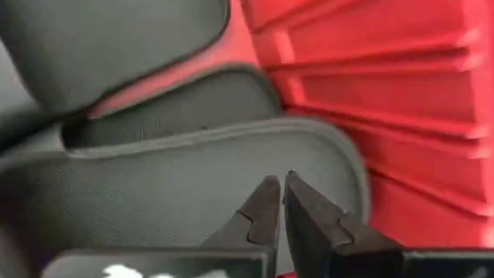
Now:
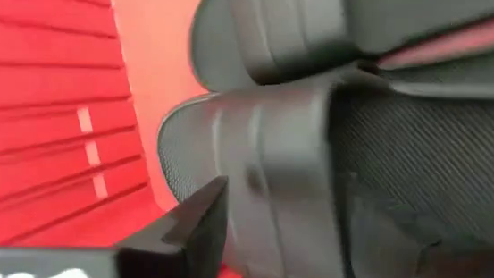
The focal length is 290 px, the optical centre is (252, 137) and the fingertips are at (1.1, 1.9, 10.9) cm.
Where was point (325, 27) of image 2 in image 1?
[12, 102]
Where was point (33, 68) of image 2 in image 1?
out of view
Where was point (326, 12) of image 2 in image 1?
[7, 90]
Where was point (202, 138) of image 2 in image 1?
out of view
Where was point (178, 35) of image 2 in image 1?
out of view
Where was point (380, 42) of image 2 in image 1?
[78, 100]
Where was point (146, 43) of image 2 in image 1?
out of view
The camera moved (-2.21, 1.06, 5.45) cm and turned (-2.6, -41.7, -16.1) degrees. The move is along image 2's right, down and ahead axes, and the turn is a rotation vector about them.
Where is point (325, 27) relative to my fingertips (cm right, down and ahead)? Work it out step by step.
Same point in image 1: (12, 102)
Lens distortion: small
With the camera's turn undone = (12, 102) rotated by (2.6, 41.7, 16.1) degrees = (275, 72)
Parallax in x = 275 - 325 = -50 px
Pixels from centre = 275 - 252 = 23 px
Depth = (focal length * move right - pixels from centre * move ahead) / parallax = (290 * (-2.21) - 23 * 5.45) / (-50) = (-640.9 - 125.35) / (-50) = -766.25 / (-50) = 15.3 cm
Right of the camera = (x - centre x) * depth / focal length = (325 - 252) * 15.3 / 290 = 3.9 cm
Down from the camera = (y - centre y) * depth / focal length = (27 - 137) * 15.3 / 290 = -5.8 cm
From the fingertips = (right, down, depth) - fingertips = (3.9, -5.8, 15.3) - (1.1, 1.9, 10.9) = (2.8, -7.7, 4.4) cm
Would the fingertips close on that exact spot? no
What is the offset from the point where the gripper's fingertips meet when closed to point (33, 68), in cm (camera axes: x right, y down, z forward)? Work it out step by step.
Same point in image 1: out of view, so can't triangulate
Estimated depth ~ 22.9 cm
Right of the camera ~ -17.5 cm
Down from the camera ~ -5.6 cm
From the fingertips = (right, down, depth) - fingertips = (-17.5, -5.6, 22.9) - (1.1, 1.9, 10.9) = (-18.6, -7.5, 12.0) cm
Would the fingertips close on that exact spot? no
